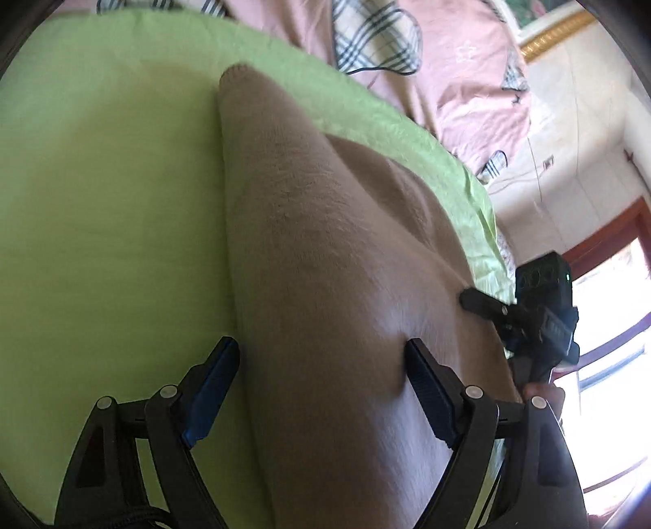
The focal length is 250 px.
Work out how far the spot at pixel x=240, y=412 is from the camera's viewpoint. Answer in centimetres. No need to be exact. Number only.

10

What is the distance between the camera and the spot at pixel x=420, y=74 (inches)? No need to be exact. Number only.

11

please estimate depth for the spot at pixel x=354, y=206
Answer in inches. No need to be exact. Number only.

5

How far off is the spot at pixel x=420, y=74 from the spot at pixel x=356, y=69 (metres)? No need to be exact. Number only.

0.11

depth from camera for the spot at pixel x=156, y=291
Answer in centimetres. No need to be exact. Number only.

10

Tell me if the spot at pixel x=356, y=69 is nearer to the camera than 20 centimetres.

no

